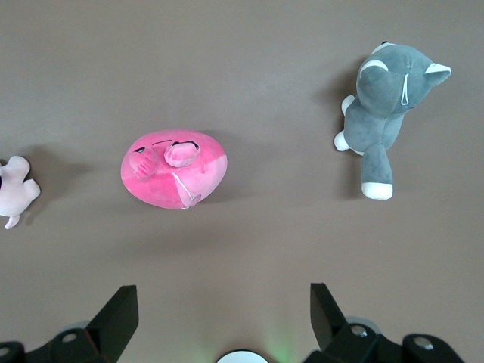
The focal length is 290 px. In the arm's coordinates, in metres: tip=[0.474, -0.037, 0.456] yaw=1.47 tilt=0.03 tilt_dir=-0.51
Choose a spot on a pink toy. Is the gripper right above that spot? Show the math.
Pink toy: at (172, 168)
Going straight down, the gripper lands at: (239, 179)
Error right in the picture ≈ -0.103 m
Error up in the picture ≈ 0.040 m
Picture right, in the arm's axes = (cos(yaw), sin(yaw)) = (cos(1.47), sin(1.47)) = (0.101, 0.995)
Picture up, in the arm's axes = (-sin(yaw), cos(yaw)) = (-0.995, 0.101)
Move = error right * picture right + error up * picture up = -0.103 * (0.101, 0.995) + 0.040 * (-0.995, 0.101) = (-0.050, -0.098) m
Goal = tip + move = (0.474, -0.037) + (-0.050, -0.098) = (0.424, -0.135) m
Length of the move = sqrt((-0.050)^2 + (-0.098)^2) = 0.110 m
Lined up (within 0.02 m)? 0.110 >= 0.02, so no
